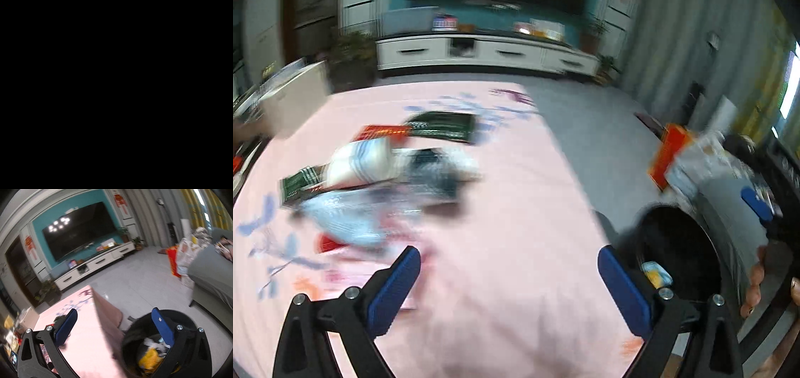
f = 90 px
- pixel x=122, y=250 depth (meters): 1.97
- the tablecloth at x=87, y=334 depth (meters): 0.28
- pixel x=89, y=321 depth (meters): 0.33
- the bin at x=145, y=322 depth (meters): 0.27
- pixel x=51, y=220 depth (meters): 1.31
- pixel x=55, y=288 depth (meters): 1.69
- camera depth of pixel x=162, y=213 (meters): 1.23
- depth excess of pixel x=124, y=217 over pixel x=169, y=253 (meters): 1.07
